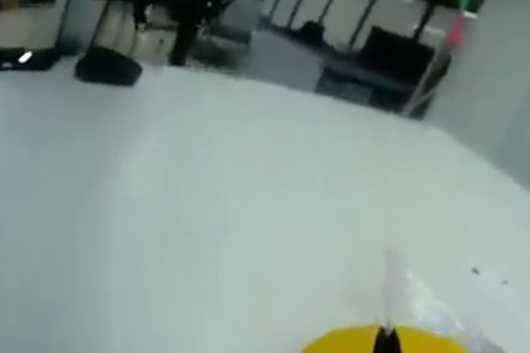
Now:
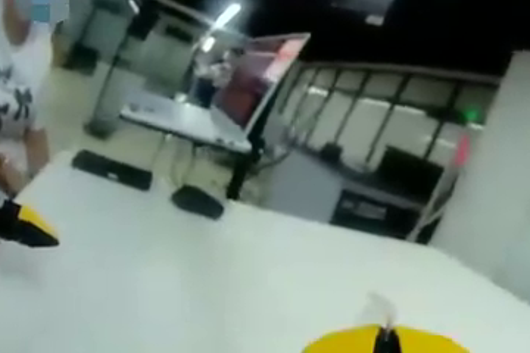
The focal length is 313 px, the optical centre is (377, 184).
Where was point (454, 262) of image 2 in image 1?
[456, 142]
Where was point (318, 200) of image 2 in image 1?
[298, 77]
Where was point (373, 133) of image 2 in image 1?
[357, 15]
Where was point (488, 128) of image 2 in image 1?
[483, 14]
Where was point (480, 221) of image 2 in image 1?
[474, 107]
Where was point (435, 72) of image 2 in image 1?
out of view
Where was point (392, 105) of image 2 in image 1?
out of view
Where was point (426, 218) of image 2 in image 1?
[416, 97]
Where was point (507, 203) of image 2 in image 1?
[503, 90]
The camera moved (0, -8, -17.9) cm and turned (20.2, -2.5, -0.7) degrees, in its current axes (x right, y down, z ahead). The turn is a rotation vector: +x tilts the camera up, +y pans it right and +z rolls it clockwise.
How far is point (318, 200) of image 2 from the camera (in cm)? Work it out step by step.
Match in image 1: (298, 77)
Lens distortion: too large to triangulate
Estimated depth ≈ 228.9 cm
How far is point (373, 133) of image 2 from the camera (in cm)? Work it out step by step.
Match in image 1: (357, 15)
Lens distortion: too large to triangulate
Estimated depth ≈ 466.6 cm
